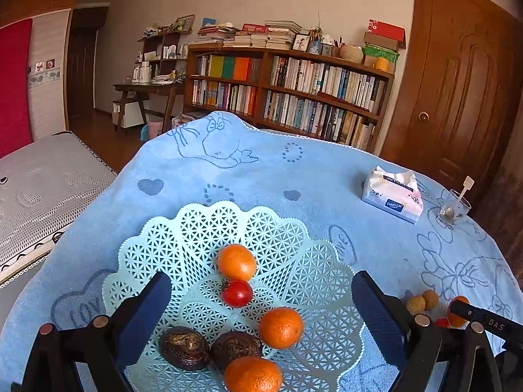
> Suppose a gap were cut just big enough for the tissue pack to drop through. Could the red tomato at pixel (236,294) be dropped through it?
yes
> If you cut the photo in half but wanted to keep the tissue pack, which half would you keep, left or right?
right
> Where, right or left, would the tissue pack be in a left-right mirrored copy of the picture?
left
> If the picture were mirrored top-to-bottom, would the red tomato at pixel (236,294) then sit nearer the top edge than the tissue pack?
yes
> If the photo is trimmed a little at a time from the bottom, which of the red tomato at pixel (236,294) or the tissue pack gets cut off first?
the red tomato
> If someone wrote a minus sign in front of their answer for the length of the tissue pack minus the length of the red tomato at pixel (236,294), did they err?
yes
